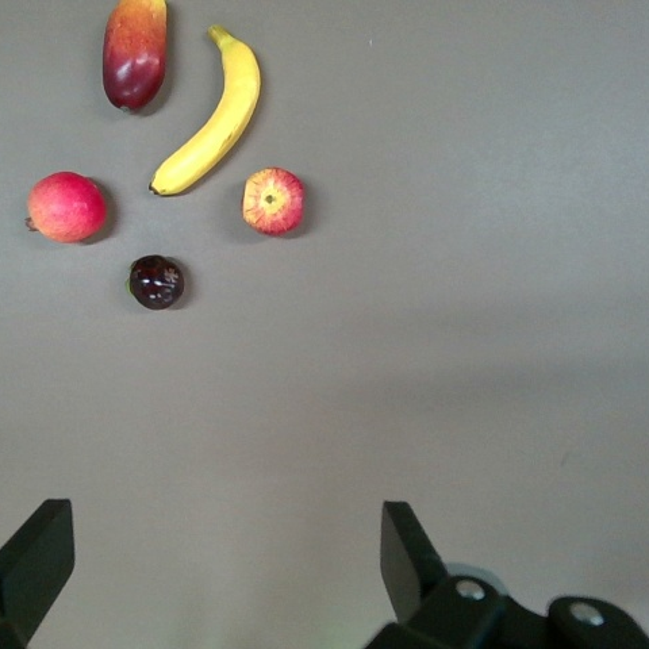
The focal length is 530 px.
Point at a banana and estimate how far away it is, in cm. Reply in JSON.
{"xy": [221, 131], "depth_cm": 55.3}
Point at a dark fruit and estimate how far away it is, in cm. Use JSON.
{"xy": [154, 276], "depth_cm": 56.5}
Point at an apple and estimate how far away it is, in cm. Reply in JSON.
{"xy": [275, 192], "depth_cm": 53.5}
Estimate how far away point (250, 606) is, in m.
0.66
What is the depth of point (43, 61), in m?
0.59
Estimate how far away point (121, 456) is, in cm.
64.6
